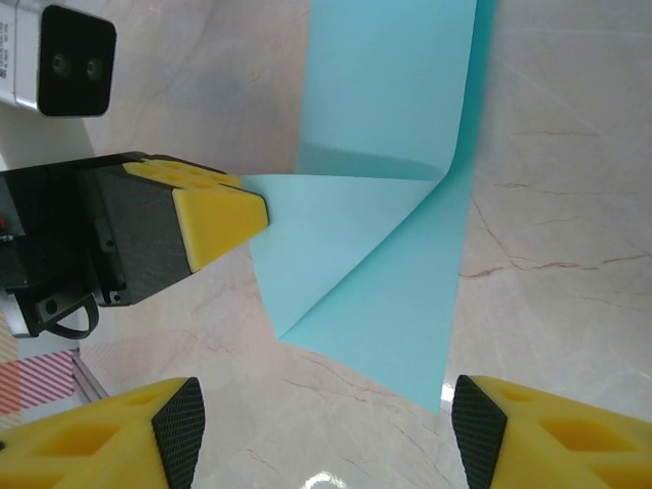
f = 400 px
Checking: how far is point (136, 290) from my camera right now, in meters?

Maybe 0.172 m.

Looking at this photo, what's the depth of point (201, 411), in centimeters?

9.3 cm.

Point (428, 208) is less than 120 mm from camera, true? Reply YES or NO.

NO

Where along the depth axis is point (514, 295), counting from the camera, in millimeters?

Depth: 134 mm.

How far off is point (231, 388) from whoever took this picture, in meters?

Around 0.281 m.

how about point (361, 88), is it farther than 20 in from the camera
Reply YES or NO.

NO

